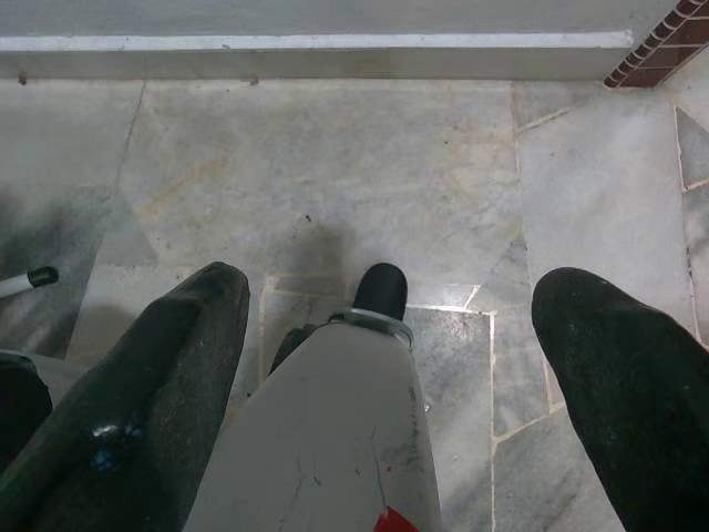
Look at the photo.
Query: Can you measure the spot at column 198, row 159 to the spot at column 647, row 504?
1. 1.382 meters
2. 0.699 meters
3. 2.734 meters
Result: 2
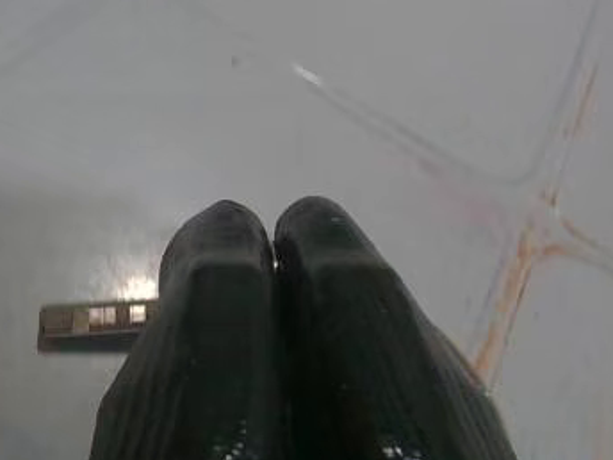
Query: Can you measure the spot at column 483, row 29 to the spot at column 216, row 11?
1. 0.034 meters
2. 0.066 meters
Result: 2
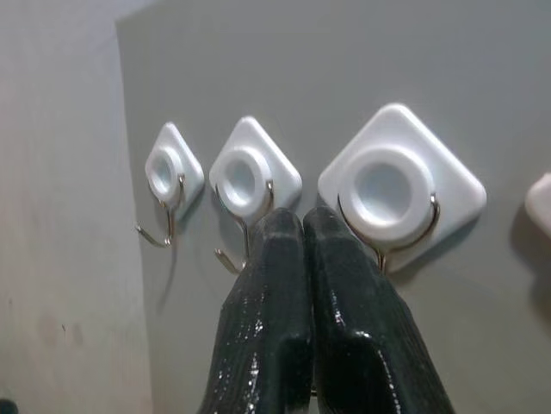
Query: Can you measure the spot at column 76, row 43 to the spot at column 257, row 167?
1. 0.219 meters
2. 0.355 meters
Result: 1
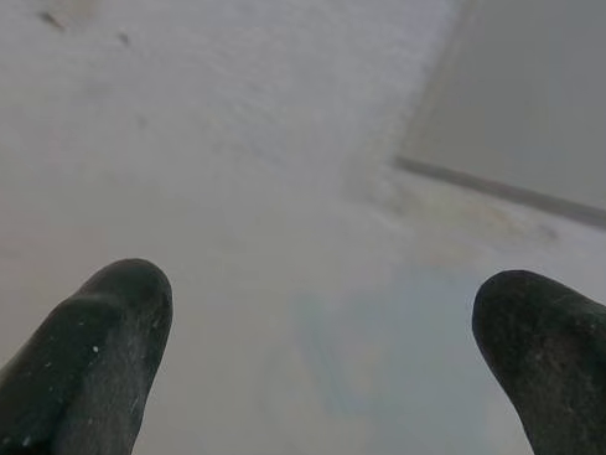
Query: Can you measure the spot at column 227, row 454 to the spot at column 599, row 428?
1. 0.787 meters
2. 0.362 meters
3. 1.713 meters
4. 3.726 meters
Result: 2
